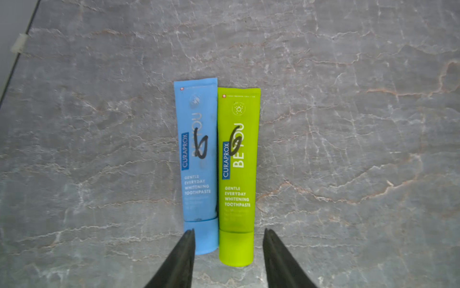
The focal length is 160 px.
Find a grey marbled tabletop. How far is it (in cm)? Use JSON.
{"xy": [348, 125], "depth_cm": 16.9}
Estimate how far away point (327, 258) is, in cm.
14.8
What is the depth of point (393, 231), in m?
0.15
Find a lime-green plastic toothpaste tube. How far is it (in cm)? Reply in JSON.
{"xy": [238, 162], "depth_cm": 14.4}
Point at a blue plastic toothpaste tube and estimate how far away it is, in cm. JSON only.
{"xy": [196, 159], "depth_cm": 14.2}
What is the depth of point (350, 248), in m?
0.15
